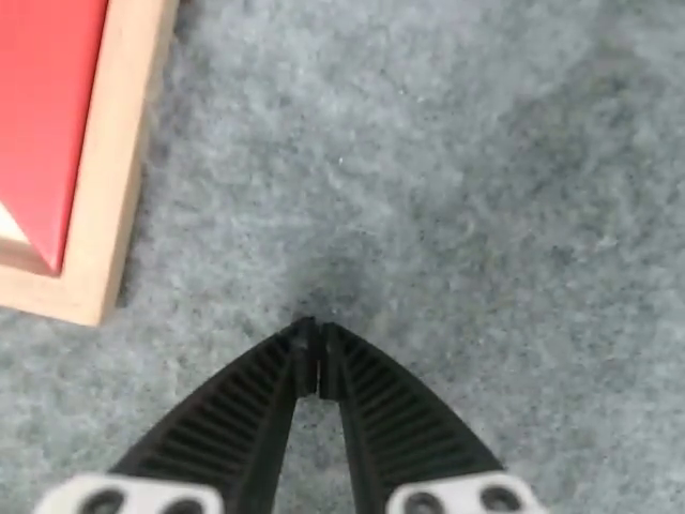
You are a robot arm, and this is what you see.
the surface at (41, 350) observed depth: 11.5 centimetres
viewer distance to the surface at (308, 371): 10.6 centimetres
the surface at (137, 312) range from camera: 11.4 centimetres
